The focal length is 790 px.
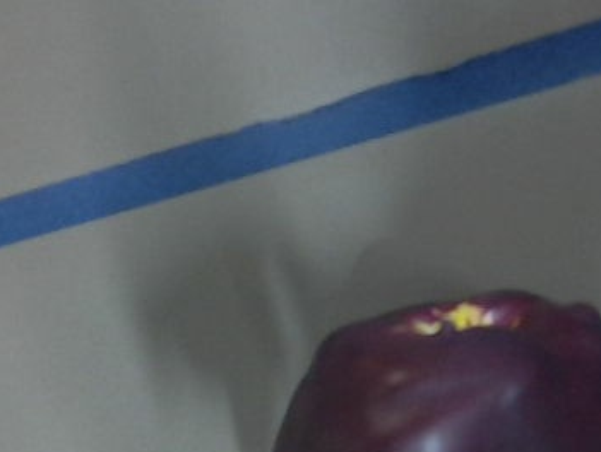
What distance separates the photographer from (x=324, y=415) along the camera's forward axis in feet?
0.483

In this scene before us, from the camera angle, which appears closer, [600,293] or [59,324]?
[600,293]

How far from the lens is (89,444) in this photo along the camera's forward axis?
19.3cm

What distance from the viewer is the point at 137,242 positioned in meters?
0.181

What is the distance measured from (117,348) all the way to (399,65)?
90mm

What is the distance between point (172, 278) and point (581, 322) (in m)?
0.090

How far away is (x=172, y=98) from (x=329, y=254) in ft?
0.155

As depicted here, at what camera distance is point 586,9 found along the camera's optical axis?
15.6 cm

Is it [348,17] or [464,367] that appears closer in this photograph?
[464,367]

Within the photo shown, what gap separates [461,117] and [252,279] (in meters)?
0.058

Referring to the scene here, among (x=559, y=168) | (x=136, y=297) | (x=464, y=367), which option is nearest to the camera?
(x=464, y=367)

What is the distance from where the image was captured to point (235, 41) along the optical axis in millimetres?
169

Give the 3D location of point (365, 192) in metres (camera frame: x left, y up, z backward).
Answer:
(-0.014, 0.007, -0.172)

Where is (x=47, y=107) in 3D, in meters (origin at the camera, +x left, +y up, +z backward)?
(0.054, 0.025, -0.179)

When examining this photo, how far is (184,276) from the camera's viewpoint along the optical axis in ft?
0.595

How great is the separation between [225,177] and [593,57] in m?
0.081

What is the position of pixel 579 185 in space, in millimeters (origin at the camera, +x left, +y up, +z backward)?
(-59, 9, -163)

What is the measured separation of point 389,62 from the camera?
0.165 m

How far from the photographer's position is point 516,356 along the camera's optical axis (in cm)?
13.6

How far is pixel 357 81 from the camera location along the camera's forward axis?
6.56 inches

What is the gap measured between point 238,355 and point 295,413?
3.0 cm

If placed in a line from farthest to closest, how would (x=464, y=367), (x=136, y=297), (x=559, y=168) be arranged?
(x=136, y=297) → (x=559, y=168) → (x=464, y=367)

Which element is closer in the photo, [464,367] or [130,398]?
[464,367]
